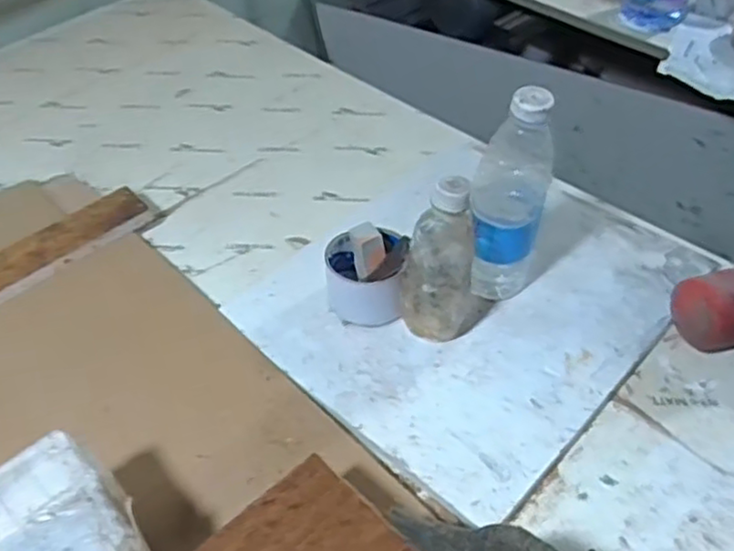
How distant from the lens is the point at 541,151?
1.869 ft

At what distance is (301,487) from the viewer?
1.579 feet

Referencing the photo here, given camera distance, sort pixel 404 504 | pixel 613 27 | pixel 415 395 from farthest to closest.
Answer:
pixel 613 27 > pixel 415 395 > pixel 404 504

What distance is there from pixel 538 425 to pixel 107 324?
41.7 cm

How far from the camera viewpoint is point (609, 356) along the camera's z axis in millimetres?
614

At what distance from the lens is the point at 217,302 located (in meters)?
0.694

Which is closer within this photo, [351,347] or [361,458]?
[361,458]

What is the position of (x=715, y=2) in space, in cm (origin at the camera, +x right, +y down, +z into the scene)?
(51.7, -40.5, 103.0)

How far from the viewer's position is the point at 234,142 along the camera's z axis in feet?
2.902

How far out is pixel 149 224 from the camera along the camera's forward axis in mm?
784

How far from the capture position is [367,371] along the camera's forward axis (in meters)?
0.618

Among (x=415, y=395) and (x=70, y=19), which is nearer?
(x=415, y=395)

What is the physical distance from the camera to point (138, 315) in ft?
2.258

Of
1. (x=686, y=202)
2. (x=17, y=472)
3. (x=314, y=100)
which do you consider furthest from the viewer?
(x=686, y=202)

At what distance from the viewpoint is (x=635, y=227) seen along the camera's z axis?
0.719m

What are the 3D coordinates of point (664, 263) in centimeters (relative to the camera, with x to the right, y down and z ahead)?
(29.2, -1.2, 68.1)

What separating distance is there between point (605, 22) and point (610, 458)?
2.497ft

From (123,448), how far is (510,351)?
1.125ft

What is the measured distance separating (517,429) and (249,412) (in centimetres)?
22.6

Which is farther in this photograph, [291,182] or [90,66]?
[90,66]

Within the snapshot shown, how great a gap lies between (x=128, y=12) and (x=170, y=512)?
2.866ft

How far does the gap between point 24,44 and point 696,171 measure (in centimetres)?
113.1

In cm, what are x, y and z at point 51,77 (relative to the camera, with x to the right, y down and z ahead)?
(-46.0, -28.9, 101.3)
